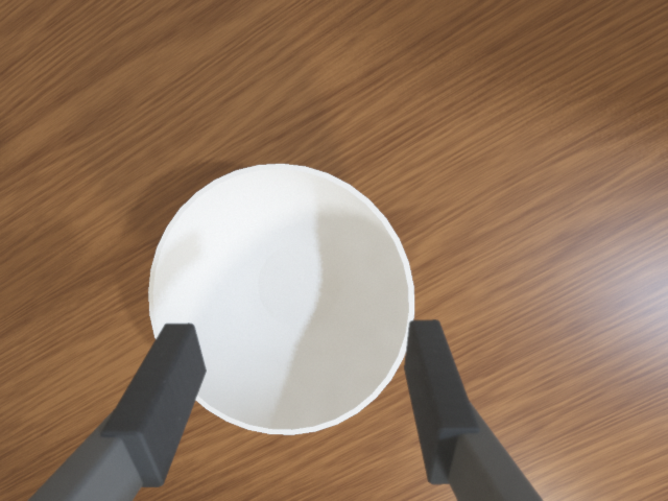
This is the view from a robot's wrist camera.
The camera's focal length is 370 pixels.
> How far in front of the tool tip does the bowl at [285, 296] sit along the approach axis, ignoring sideways offset in millimeters? Format: JSON
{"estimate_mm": 147}
> How far is the spot at [65, 348] from where the picture was taken in millimeters? Format: JSON
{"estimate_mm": 312}
> Move the end effector until it points at the spot at [215, 487] — how far in each direction, sideways and vertical in millimeters? Format: JSON Count left and down as positive.
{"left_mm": 87, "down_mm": 237}
> What would it take, sideways and vertically, for the arm to point at the spot at [65, 348] in millimeters? Format: JSON Positive means left and down.
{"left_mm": 216, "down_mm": 146}
> From the camera, how far is the spot at [260, 455] in millimeters? Format: JSON
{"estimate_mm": 295}
> Compute the lateral displacement of the bowl from the center of the fingertips. Answer in millimeters. Format: JSON Count left as positive.
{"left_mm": 28}
> Where is the spot at [260, 455] left-right relative to the gripper fingers, and how far in millimeters? Format: JSON Count left as positive.
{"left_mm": 49}
